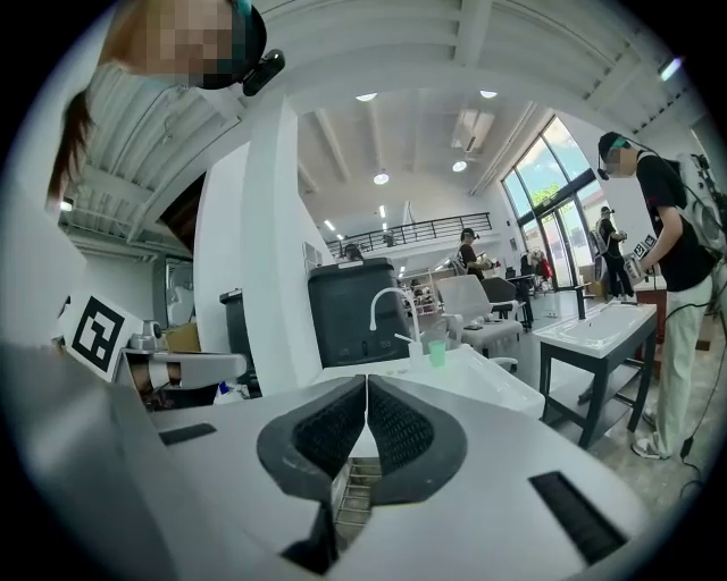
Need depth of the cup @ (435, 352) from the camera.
It's roughly 2.1 feet from the lens.

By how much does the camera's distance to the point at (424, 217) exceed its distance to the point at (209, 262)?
Around 15.2 feet, I think.

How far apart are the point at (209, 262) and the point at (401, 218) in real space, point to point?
It comes to 20.0 feet.

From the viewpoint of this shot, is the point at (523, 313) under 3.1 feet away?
No

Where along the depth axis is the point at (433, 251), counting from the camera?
Roughly 18.3 feet from the viewpoint.

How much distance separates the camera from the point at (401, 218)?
I'd estimate 19.7 feet.

